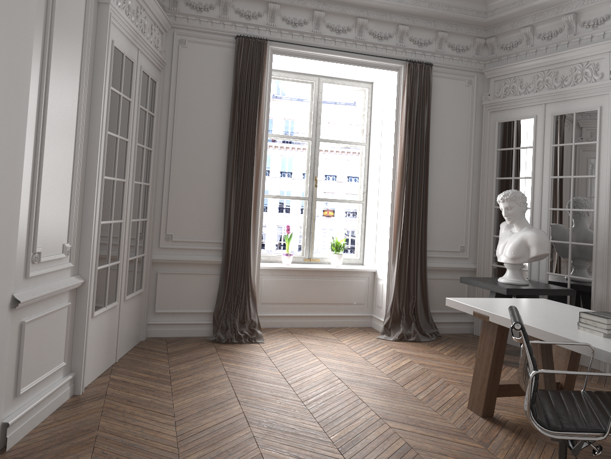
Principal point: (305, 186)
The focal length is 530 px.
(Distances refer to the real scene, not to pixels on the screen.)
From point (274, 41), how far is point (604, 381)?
4.49 meters

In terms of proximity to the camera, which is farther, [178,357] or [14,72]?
[178,357]

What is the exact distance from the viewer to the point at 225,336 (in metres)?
5.24

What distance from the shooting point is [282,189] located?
934 cm

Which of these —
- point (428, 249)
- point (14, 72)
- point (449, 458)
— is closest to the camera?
point (14, 72)

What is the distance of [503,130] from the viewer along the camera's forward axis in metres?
6.08

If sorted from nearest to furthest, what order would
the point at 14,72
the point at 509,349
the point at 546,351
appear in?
the point at 14,72 → the point at 546,351 → the point at 509,349

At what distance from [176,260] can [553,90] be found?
14.0ft

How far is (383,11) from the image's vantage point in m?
5.96

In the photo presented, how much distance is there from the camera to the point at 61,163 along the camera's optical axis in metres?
3.29

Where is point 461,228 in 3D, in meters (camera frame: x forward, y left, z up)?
(6.30, -1.86, -0.49)

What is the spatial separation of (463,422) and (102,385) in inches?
100.0

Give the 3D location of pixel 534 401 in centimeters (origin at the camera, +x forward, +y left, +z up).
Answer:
(224, -97, -91)

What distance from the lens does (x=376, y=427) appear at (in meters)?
3.35

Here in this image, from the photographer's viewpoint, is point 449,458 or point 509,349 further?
point 509,349

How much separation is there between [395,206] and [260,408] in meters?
3.01

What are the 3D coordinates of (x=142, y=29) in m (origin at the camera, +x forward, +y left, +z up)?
(4.52, 1.39, 1.34)

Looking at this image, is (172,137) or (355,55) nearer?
(172,137)

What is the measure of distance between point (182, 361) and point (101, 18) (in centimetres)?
282

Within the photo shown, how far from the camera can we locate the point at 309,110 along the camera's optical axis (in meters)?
6.65

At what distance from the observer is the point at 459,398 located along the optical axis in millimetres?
3972

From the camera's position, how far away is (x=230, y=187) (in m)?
5.42

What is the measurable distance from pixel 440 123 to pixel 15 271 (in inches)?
189
